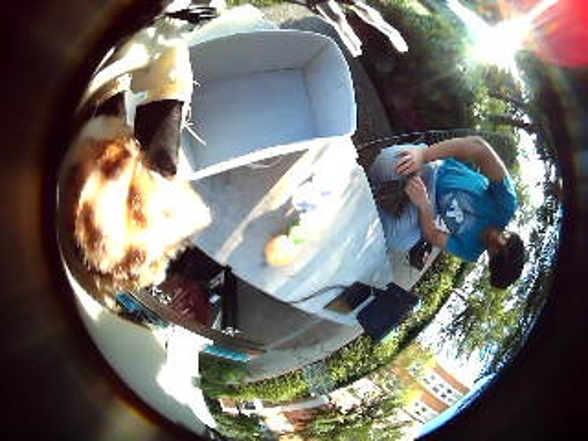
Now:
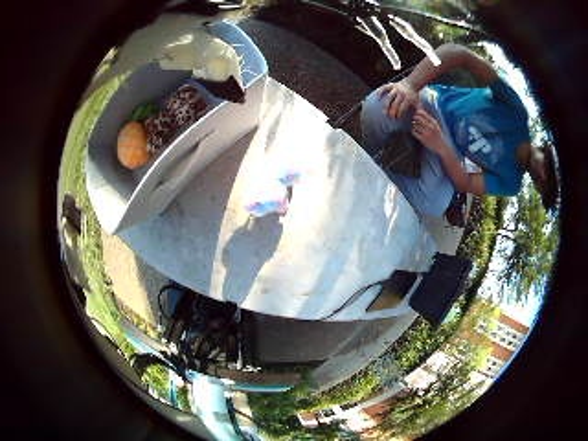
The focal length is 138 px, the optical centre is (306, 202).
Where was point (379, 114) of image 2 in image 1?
[389, 166]
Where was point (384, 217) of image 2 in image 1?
[364, 238]
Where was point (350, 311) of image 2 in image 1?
[312, 303]
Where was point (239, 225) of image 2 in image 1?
[272, 208]
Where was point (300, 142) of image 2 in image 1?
[334, 167]
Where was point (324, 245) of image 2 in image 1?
[319, 242]
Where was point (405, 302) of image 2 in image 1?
[353, 314]
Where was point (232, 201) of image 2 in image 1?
[274, 189]
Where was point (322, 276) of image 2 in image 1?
[307, 266]
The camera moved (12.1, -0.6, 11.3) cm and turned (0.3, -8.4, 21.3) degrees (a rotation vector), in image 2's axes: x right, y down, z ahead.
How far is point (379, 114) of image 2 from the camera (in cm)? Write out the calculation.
In image 1: (389, 166)
Lens distortion: too large to triangulate
Depth: about 38.5 cm
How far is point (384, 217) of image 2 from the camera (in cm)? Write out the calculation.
In image 1: (364, 238)
Lens distortion: too large to triangulate
Depth: about 44.4 cm
